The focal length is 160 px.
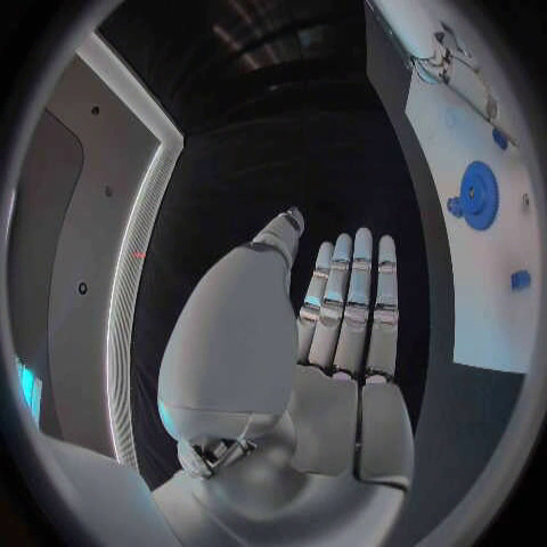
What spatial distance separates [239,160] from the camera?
78.0cm

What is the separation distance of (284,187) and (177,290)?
66.1 cm

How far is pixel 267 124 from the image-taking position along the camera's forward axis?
79.3 cm

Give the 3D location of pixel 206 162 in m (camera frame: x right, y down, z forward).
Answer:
(-0.463, -0.610, 0.901)

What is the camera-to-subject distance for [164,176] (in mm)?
1055

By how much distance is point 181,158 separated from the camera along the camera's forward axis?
1093 millimetres

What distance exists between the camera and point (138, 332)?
779mm

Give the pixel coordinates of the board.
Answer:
(479,309)

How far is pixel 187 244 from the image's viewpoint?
0.758m

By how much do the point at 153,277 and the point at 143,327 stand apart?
272 millimetres

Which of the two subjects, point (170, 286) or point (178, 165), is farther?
point (178, 165)

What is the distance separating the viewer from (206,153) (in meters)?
0.941

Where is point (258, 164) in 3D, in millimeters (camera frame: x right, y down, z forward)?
(-85, -448, 721)

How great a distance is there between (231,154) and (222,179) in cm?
16.5

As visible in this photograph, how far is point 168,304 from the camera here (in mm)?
715

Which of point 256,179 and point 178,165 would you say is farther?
point 178,165

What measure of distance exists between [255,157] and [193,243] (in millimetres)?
491

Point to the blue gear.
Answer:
[476, 194]

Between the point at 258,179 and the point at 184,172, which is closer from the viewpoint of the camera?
the point at 258,179
